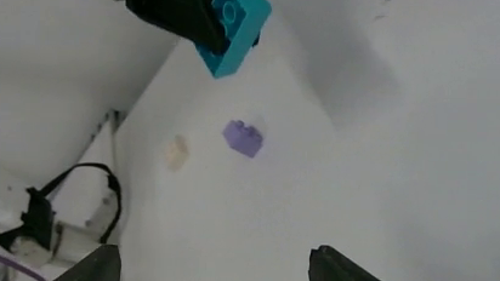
Operator: From the tips of the fingers, how far forward along the approach axis is the purple cube located at 243,137?
Robot: Roughly 28.4 centimeters
Operator: left or right for the purple cube located at 243,137
Robot: Right
